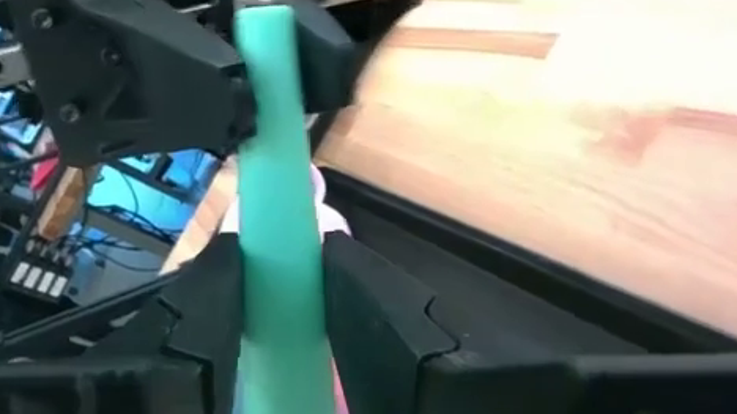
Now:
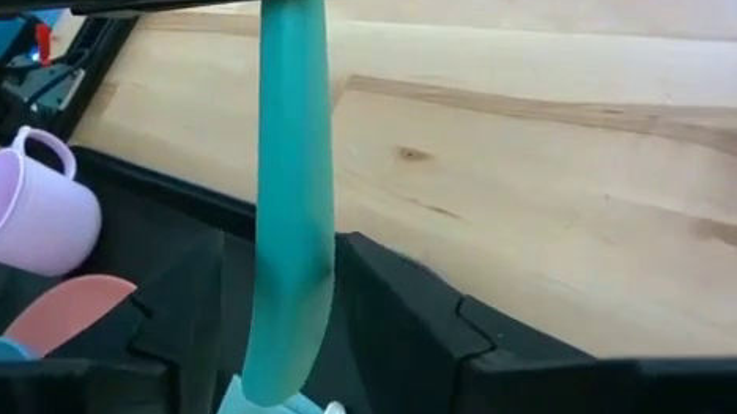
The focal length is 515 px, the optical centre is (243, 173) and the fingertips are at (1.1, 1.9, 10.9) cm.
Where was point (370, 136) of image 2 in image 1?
[710, 186]
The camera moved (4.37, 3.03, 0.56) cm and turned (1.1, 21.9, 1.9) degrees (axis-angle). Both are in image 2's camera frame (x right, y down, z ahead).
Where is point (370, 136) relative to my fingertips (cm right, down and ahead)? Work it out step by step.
Same point in image 1: (710, 186)
Lens distortion: small
Without the rotation = (710, 186) rotated by (-1.1, -21.9, -1.9) degrees = (434, 183)
Parallax in x = 434 - 370 = 64 px
Pixels from centre = 434 - 243 = 191 px
Depth = (focal length * move right - pixels from centre * move ahead) / parallax = (515 * 4.37 - 191 * 0.56) / 64 = (2250.55 - 106.96) / 64 = 2143.59 / 64 = 33.5 cm
Right of the camera = (x - centre x) * depth / focal length = (370 - 243) * 33.5 / 515 = 8.3 cm
Down from the camera = (y - centre y) * depth / focal length = (136 - 173) * 33.5 / 515 = -2.4 cm
Offset = (right, down, depth) - fingertips = (8.3, -2.4, 33.5) - (1.1, 1.9, 10.9) = (7.2, -4.3, 22.6) cm
If I closed now, would that point be between the fingertips? no
